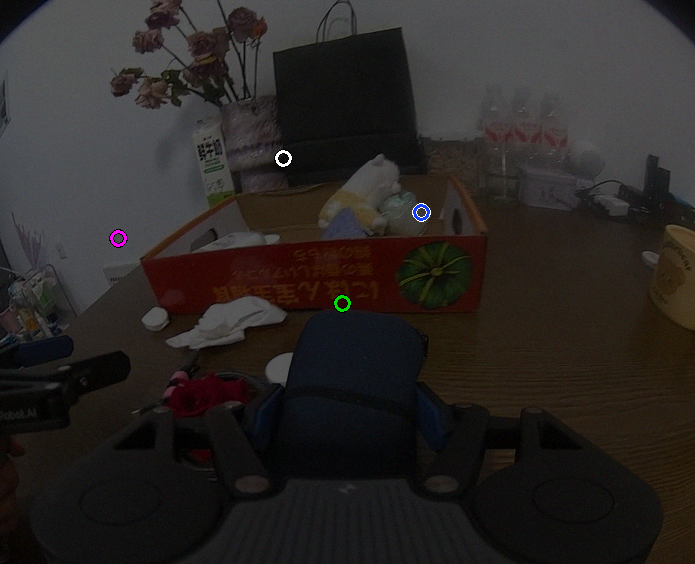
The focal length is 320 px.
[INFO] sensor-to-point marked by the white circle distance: 0.566 metres
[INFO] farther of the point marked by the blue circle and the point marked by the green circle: The point marked by the blue circle
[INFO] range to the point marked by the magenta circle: 0.949 metres
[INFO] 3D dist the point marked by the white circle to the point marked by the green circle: 0.432 metres
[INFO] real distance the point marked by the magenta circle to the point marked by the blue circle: 1.110 metres
